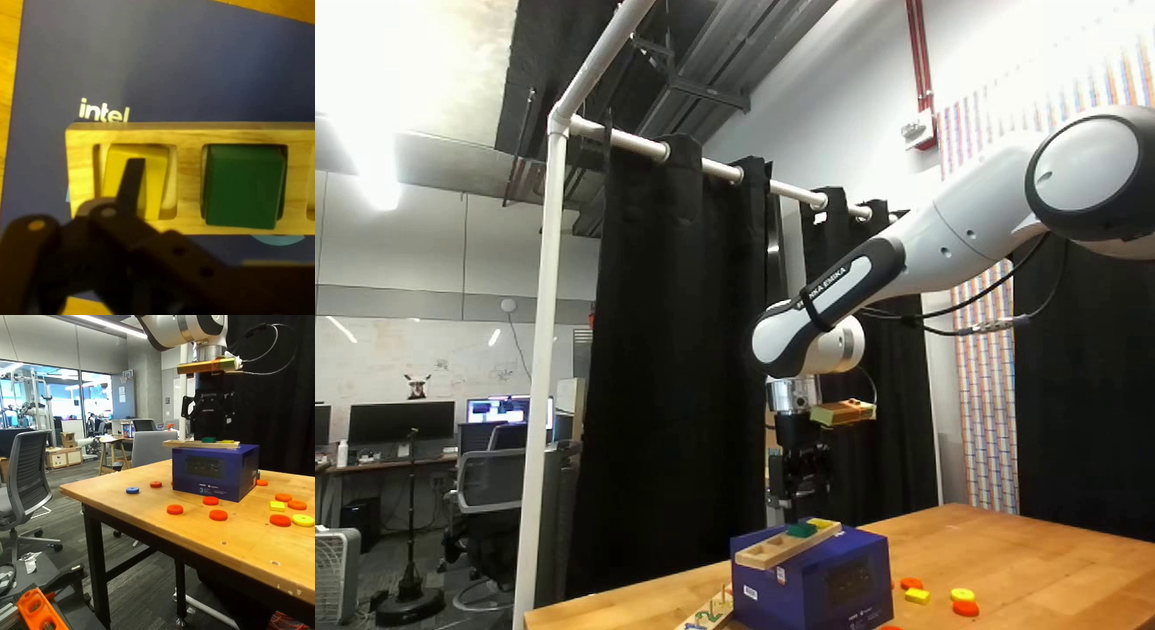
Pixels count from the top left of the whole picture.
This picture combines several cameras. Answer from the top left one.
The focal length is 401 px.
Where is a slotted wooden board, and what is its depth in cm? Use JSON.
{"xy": [189, 179], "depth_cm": 18.9}
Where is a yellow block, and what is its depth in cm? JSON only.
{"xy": [158, 168], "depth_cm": 18.2}
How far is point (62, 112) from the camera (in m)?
0.19
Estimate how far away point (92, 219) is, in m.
0.11
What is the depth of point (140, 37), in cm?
18.3
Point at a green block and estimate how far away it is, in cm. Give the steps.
Location: (244, 187)
Edge pixels: (242, 227), (245, 144)
Size in pixels = sqrt((245 - 242)^2 + (227 - 144)^2) = 83 px
True size ≈ 3.8 cm
Depth = focal length * true size / size in pixels = 401 * 3.8 / 83 = 18.4 cm
